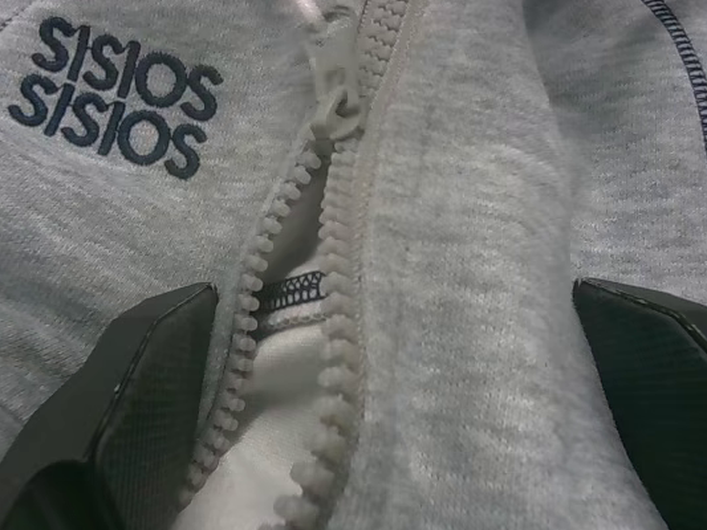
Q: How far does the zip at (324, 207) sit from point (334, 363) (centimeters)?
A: 3 centimeters
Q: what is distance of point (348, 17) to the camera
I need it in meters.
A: 0.11 meters
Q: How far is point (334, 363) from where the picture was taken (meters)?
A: 0.08 meters
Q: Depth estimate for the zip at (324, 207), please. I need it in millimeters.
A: 93 millimeters
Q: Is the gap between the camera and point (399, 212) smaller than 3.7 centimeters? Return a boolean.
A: False
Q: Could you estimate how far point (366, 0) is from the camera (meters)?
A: 0.11 meters
